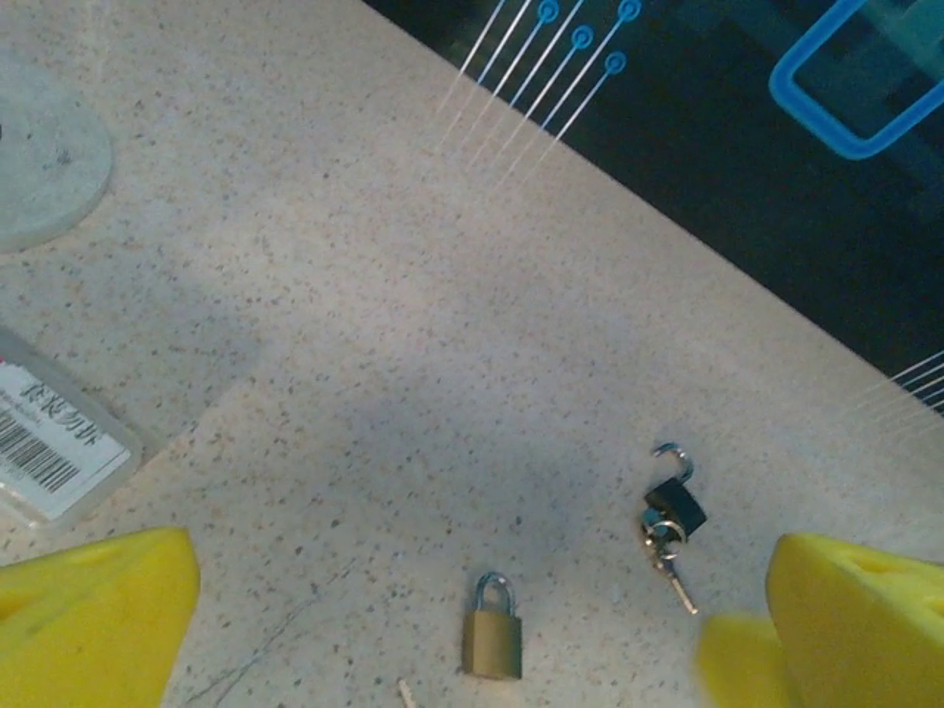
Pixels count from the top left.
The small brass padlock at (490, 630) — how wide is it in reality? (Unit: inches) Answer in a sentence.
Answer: The breadth of the small brass padlock at (490, 630) is about 1.0 inches.
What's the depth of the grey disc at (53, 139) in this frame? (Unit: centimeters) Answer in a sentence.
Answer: The distance between the lens and the grey disc at (53, 139) is 25.8 centimeters.
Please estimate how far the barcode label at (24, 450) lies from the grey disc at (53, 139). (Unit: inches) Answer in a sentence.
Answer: The direct distance between the barcode label at (24, 450) and the grey disc at (53, 139) works out to 6.2 inches.
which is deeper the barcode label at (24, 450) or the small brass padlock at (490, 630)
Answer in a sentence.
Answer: Between the small brass padlock at (490, 630) and the barcode label at (24, 450), the one that lies farther from the camera is the small brass padlock.
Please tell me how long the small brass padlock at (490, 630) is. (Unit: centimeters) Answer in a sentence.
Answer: Lengthwise, the small brass padlock at (490, 630) comes in at around 4.4 centimeters.
